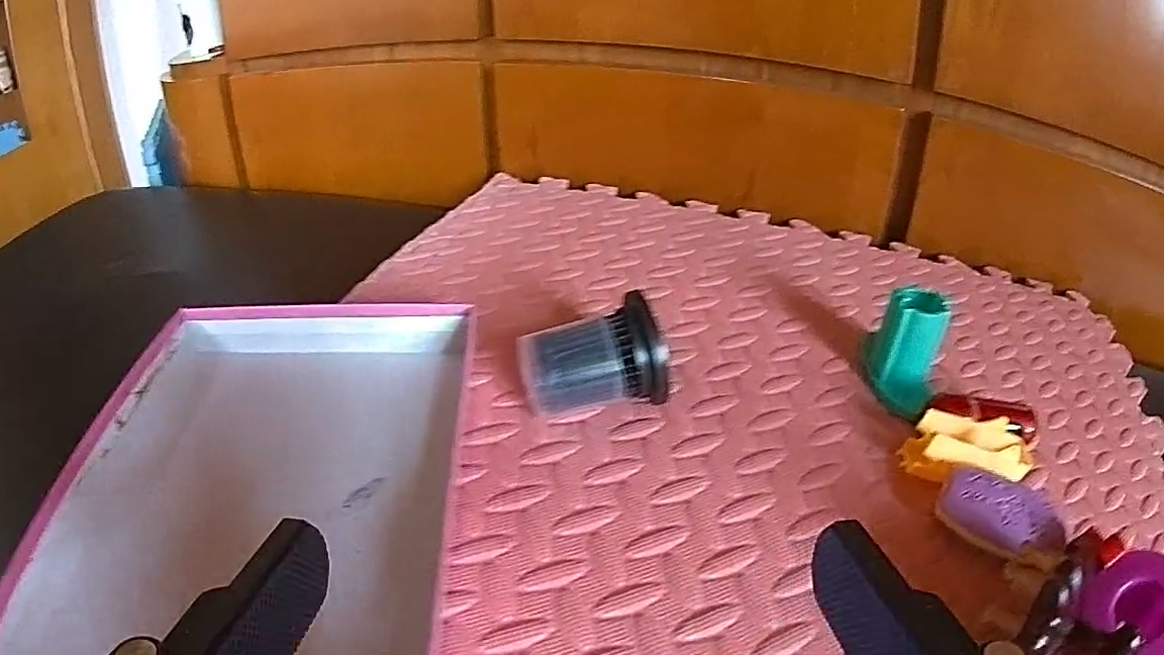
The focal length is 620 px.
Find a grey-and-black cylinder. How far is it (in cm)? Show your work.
Pixel: (594, 358)
Endpoints: (527, 396), (664, 339)
Span in pixels = √((664 - 527)² + (396 - 339)²) = 148 px
Physical span ≈ 6.8 cm
Depth = focal length × physical span / span in pixels = 620 × 6.8 / 148 = 28.5 cm
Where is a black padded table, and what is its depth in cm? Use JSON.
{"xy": [59, 285], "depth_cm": 51.6}
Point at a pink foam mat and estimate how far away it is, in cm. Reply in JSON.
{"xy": [665, 548], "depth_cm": 24.5}
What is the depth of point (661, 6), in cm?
44.8
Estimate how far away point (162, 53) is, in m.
1.29
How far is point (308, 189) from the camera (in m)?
0.69
